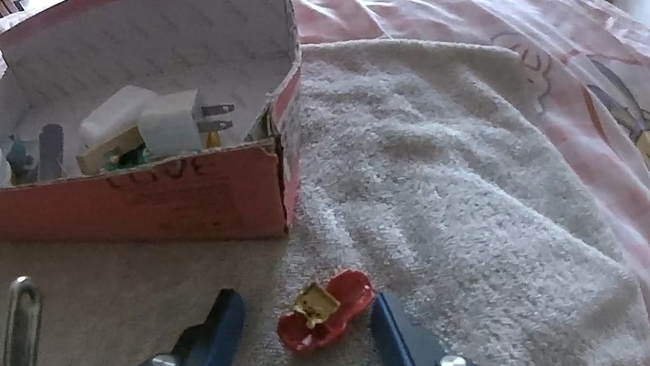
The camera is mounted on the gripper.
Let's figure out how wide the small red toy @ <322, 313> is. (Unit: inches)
0.8
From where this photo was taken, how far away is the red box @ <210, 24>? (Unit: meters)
0.210
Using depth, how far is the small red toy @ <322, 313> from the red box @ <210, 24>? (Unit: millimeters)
212
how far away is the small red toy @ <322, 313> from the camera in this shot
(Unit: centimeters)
10.9
